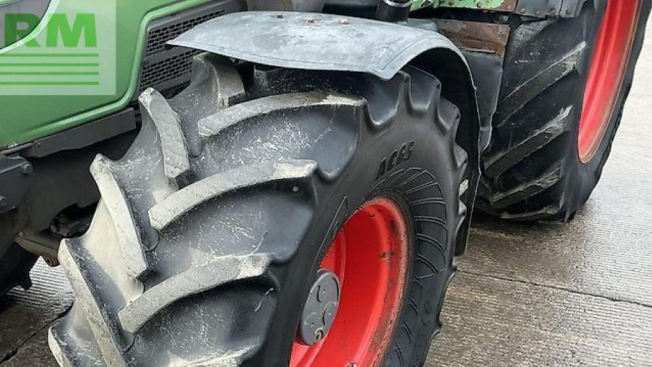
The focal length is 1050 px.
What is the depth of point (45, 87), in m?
2.687
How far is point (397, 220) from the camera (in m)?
3.036
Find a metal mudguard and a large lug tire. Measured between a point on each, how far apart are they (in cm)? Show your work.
Metal mudguard: pixel (350, 55), depth: about 241.6 cm
Large lug tire: pixel (246, 289), depth: about 237.5 cm
Difference across the image: about 58.6 cm
Depth difference = 241.6 - 237.5 = 4.1 cm
Straight-line distance = sqrt(difference across the image^2 + depth difference^2) = sqrt(58.6^2 + 4.1^2) = 58.7 cm
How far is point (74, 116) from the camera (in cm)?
280.1
